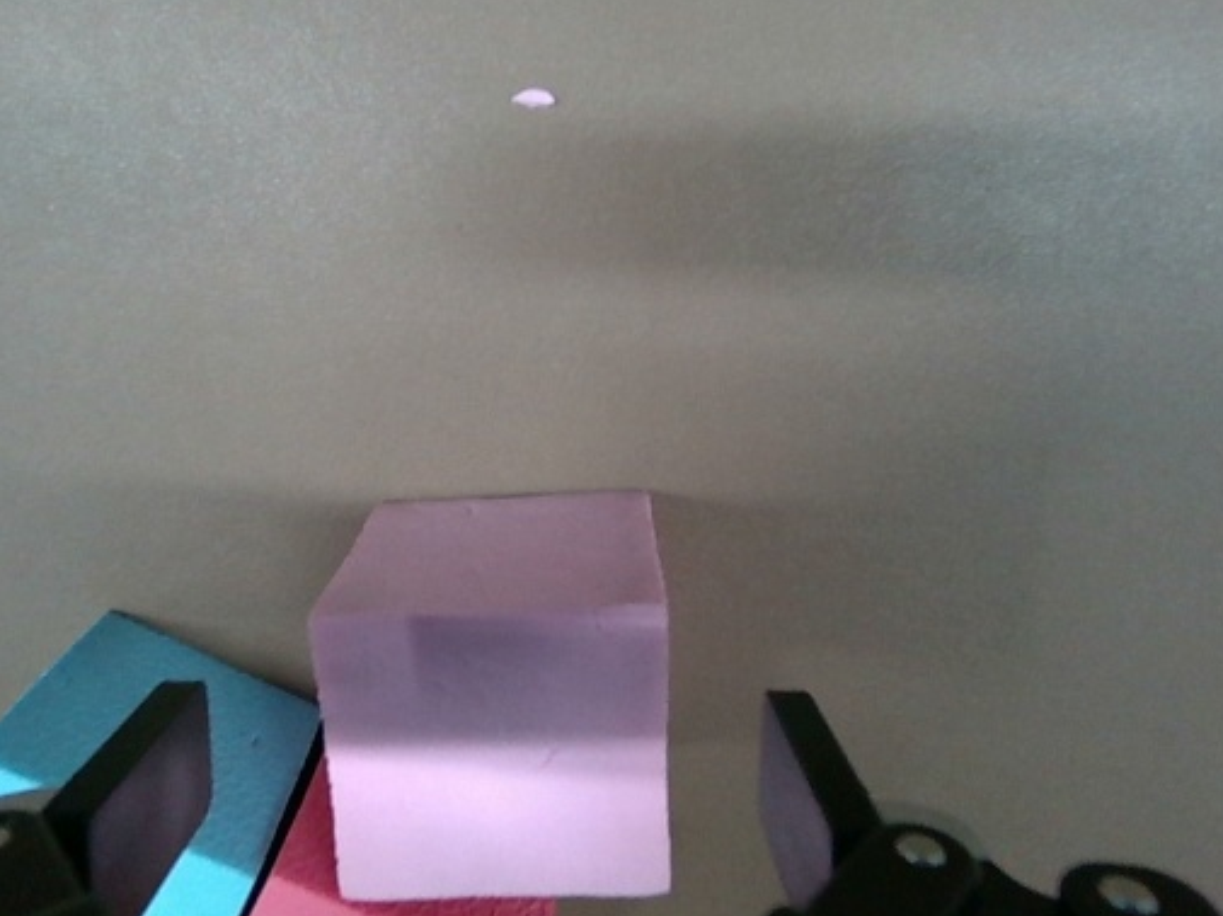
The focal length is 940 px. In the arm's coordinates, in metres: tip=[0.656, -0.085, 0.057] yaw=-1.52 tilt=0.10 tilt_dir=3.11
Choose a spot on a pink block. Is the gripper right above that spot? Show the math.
Pink block: at (485, 628)
Going straight down, the gripper lands at: (487, 727)
Gap right in the picture: about 0.000 m
Gap up in the picture: about 0.019 m
Picture right, in the arm's axes = (cos(yaw), sin(yaw)) = (cos(-1.52), sin(-1.52)) = (0.051, -0.999)
Picture up, in the arm's axes = (-sin(yaw), cos(yaw)) = (0.999, 0.051)
Move = gap right * picture right + gap up * picture up = 0.000 * (0.051, -0.999) + 0.019 * (0.999, 0.051) = (0.019, 0.001) m
New position = tip + move = (0.656, -0.085) + (0.019, 0.001) = (0.675, -0.084) m
Length of the move = sqrt(0.019^2 + 0.001^2) = 0.019 m
Lined up (within 0.02 m)? 0.019 < 0.02, so yes
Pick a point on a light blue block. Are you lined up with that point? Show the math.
Light blue block: at (83, 699)
Going straight down, the gripper lands at: (487, 727)
Gap right in the picture: about -0.088 m
Gap up in the picture: about -0.010 m (measured parallel to the ground, though from here the point appears above the landing spot)
Picture right, in the arm's axes = (cos(yaw), sin(yaw)) = (cos(-1.52), sin(-1.52)) = (0.051, -0.999)
Picture up, in the arm's axes = (-sin(yaw), cos(yaw)) = (0.999, 0.051)
Move = gap right * picture right + gap up * picture up = -0.088 * (0.051, -0.999) + (-0.010) * (0.999, 0.051) = (-0.014, 0.087) m
New position = tip + move = (0.656, -0.085) + (-0.014, 0.087) = (0.642, 0.002) m
Length of the move = sqrt((-0.014)^2 + 0.087^2) = 0.088 m
Lined up (within 0.02 m)? 0.088 >= 0.02, so no
